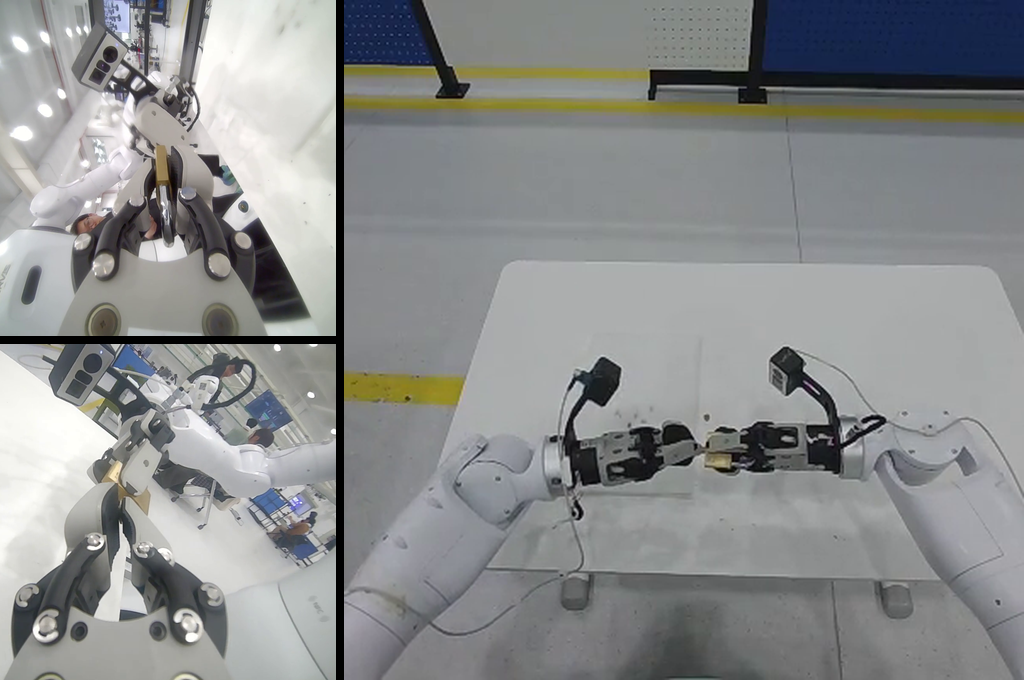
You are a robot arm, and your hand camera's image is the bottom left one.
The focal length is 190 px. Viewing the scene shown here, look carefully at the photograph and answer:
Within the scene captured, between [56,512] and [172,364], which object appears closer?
[56,512]

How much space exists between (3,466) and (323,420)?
5.965 m

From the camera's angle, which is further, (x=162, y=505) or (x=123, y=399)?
(x=162, y=505)

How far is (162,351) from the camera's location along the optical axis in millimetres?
4499

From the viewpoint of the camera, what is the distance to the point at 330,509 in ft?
16.797

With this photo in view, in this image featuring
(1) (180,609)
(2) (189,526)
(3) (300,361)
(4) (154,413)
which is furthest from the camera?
(3) (300,361)

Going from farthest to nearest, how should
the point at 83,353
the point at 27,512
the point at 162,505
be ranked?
the point at 162,505 → the point at 27,512 → the point at 83,353

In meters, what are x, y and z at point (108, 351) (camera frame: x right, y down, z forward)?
(-0.051, -0.145, 0.148)

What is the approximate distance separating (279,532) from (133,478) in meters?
5.587

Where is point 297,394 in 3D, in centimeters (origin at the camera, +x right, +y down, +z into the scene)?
(287.0, -259.6, 444.0)

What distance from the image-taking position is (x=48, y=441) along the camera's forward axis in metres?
0.349

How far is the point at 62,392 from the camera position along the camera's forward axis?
0.157 metres

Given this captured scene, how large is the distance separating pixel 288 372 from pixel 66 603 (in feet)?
18.837

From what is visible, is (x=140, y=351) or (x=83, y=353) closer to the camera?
(x=83, y=353)

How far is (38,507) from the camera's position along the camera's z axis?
24.7 cm

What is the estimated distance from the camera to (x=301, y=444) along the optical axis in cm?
48.4

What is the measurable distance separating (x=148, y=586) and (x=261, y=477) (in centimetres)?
45.9

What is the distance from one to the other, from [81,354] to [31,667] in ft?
0.684

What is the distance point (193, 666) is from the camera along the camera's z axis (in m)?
0.054

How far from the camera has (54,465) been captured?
32.3cm

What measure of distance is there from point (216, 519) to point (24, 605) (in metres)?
3.635

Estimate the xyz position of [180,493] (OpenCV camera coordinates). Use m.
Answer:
(0.177, -0.277, 2.876)

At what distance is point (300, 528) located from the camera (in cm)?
489.1
